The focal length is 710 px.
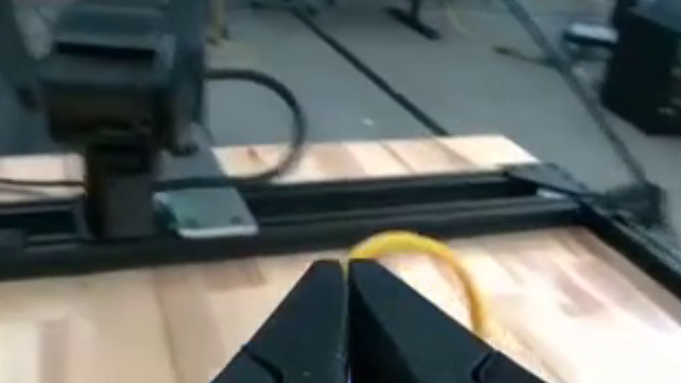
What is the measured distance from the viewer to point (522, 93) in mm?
3566

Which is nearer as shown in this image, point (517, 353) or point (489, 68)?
point (517, 353)

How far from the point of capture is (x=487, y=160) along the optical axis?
67.2cm

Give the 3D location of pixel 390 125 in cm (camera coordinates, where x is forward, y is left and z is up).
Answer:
(293.8, -20.0, 27.1)

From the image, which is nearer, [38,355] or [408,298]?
[408,298]

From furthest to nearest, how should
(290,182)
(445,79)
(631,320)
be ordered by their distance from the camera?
(445,79)
(290,182)
(631,320)

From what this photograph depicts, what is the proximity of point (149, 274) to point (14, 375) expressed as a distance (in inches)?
4.52

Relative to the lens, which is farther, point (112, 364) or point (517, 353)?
point (517, 353)

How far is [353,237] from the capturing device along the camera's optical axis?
517mm

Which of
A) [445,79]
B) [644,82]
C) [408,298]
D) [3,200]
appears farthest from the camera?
[445,79]

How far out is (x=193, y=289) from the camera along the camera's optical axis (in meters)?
0.45

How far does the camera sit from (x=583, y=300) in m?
0.49

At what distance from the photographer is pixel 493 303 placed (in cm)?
47.9

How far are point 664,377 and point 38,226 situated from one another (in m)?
0.40

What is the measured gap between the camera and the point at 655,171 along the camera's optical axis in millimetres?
2882

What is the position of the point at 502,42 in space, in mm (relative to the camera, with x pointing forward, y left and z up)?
(4404, -980, 911)

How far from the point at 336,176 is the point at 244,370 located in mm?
532

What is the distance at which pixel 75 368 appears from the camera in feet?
1.23

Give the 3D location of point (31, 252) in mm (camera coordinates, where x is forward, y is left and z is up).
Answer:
(433, 193, -38)

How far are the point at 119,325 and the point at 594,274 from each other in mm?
332

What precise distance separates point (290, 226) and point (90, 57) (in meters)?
0.18

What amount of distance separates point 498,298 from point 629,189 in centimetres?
17.6

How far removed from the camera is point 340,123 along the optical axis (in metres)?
2.91
